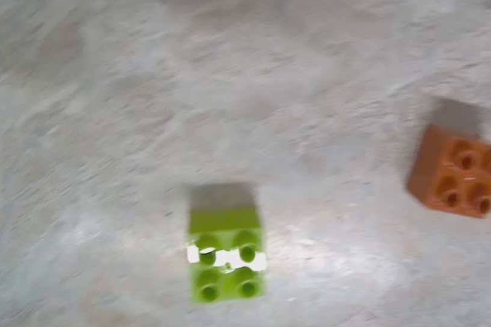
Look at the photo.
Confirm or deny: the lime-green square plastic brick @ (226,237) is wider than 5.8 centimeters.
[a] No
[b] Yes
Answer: [a] No
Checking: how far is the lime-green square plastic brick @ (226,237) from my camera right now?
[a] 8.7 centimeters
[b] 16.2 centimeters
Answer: [b] 16.2 centimeters
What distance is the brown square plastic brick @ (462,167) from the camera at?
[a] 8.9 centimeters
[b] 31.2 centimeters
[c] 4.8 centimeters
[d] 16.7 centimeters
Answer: [d] 16.7 centimeters
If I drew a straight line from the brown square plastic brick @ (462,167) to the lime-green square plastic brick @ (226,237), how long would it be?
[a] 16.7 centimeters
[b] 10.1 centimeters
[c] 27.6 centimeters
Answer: [b] 10.1 centimeters
